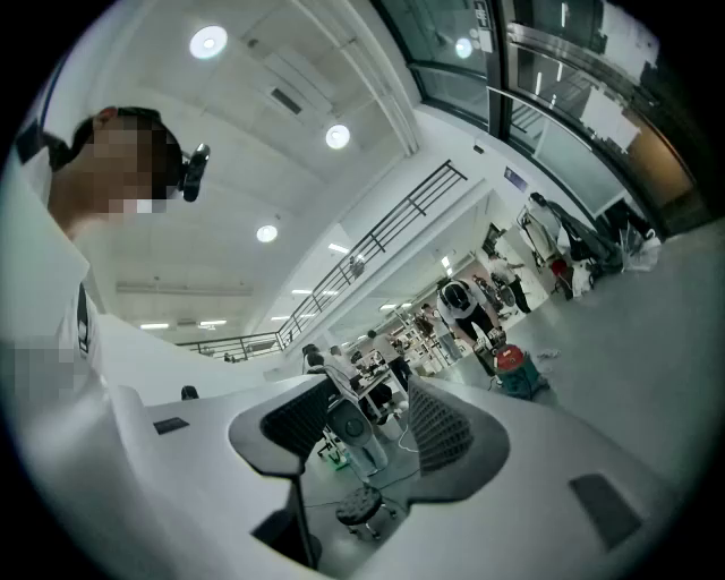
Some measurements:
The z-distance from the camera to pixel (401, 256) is 3.81 m.
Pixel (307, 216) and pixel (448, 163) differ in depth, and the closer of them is pixel (448, 163).
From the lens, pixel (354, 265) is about 4.71 m away.
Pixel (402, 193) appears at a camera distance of 3.97 m.
